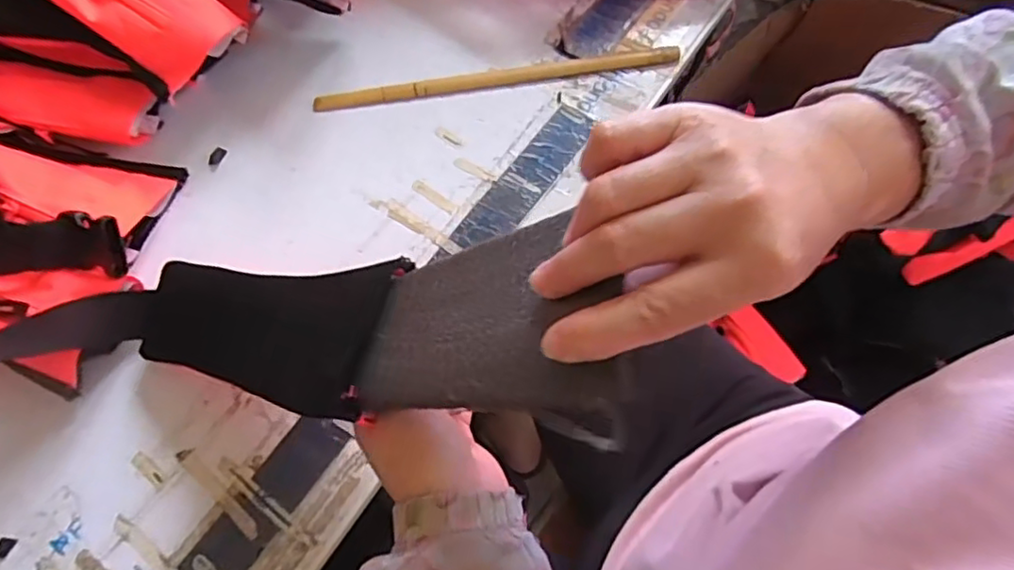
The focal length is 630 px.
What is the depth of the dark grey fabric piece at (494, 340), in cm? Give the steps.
Endpoints: (357, 378), (623, 378)
True size ~ 12.7 cm
Apparent size = 623 - 357 = 266 px
Depth = focal length * true size / apparent size = 630 * 12.7 / 266 = 30.1 cm
